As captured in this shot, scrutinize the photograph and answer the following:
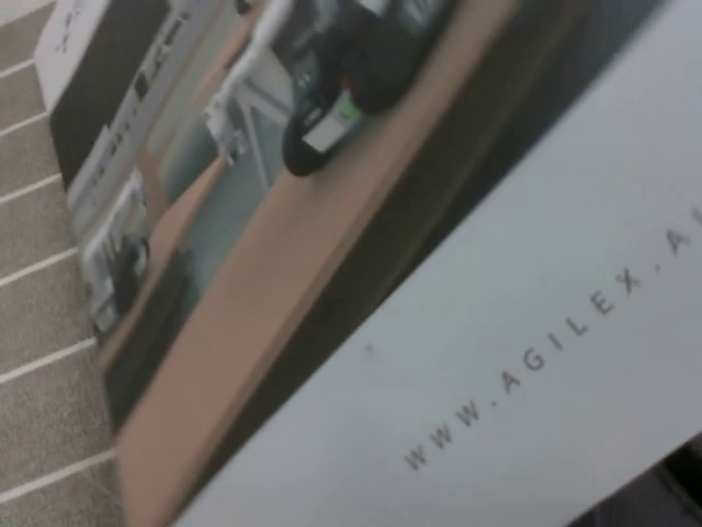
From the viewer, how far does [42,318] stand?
8.06 inches

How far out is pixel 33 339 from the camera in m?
0.20

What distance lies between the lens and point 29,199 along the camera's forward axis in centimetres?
23.3

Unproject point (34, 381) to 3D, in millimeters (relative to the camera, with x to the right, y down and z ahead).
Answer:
(-90, 32, 193)

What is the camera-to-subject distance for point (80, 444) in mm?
182

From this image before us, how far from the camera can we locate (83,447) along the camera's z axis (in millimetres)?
181

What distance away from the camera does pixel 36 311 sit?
0.21 meters

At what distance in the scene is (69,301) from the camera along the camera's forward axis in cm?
20.7

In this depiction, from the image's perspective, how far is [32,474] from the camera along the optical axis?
0.586ft

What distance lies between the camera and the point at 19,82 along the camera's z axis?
0.27 metres
